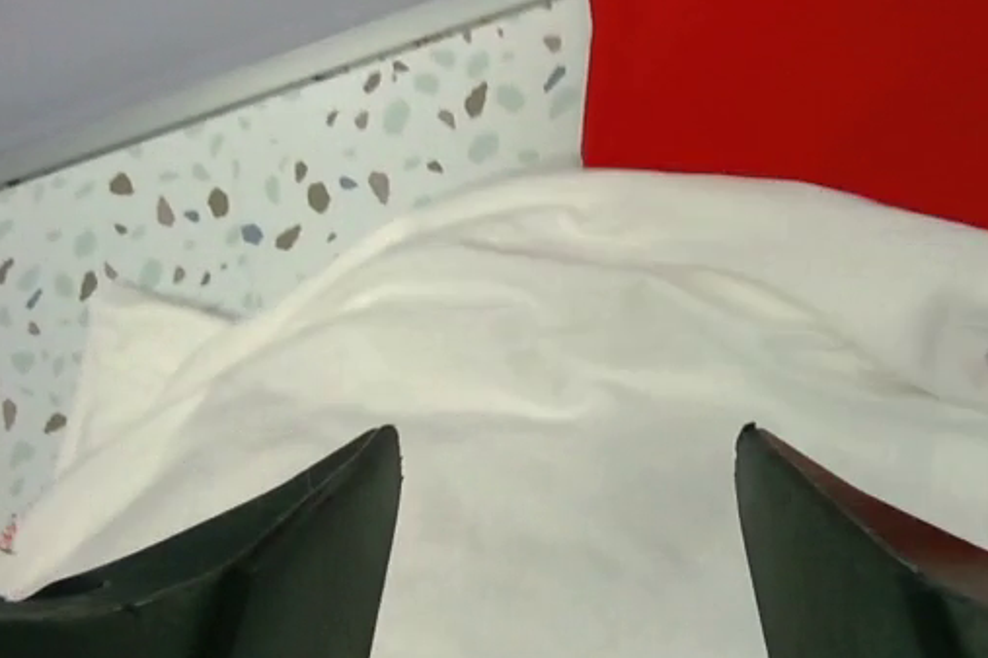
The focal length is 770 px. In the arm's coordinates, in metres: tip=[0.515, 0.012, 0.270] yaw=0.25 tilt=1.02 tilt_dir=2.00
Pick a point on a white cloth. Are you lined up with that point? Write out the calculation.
White cloth: pixel (568, 339)
Going straight down, the gripper lands at: (702, 441)
Error right in the image ~ -0.067 m
Error up in the image ~ 0.051 m
Image right, in the arm's axes = (cos(yaw), sin(yaw)) = (cos(0.25), sin(0.25)) = (0.969, 0.247)
Image up, in the arm's axes = (-sin(yaw), cos(yaw)) = (-0.247, 0.969)
Move = error right * image right + error up * image up = -0.067 * (0.969, 0.247) + 0.051 * (-0.247, 0.969) = (-0.078, 0.033) m
Goal = tip + move = (0.515, 0.012) + (-0.078, 0.033) = (0.437, 0.045) m
Length of the move = sqrt((-0.078)**2 + 0.033**2) = 0.085 m
Lined up (within 0.02 m)? 0.085 >= 0.02, so no
